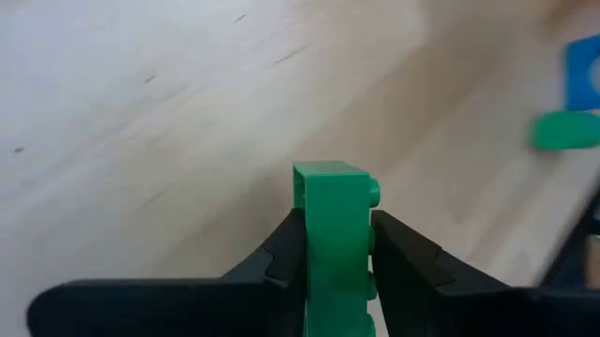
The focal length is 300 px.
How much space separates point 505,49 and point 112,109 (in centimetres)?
25.9

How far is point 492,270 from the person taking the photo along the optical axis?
9.04 inches

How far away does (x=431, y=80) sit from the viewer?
0.616 feet

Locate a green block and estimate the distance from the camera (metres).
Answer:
(334, 233), 0.085 metres

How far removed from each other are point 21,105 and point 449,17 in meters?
0.22

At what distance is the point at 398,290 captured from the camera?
75 mm

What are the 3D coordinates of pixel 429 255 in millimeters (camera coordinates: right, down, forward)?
(29, 19, 70)

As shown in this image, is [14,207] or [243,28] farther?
[243,28]

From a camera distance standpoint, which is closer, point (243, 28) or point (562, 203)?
point (243, 28)

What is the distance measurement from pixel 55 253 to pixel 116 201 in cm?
2.5

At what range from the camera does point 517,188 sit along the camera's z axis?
0.24 meters

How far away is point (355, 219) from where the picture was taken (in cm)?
8.5

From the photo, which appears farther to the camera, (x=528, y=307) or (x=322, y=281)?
(x=322, y=281)

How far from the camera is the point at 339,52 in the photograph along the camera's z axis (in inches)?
6.08

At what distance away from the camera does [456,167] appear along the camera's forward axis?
0.665 ft

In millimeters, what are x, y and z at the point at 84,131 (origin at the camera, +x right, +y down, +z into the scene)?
(-76, -14, 105)

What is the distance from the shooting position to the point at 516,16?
230 millimetres

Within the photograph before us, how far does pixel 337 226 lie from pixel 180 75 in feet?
0.28
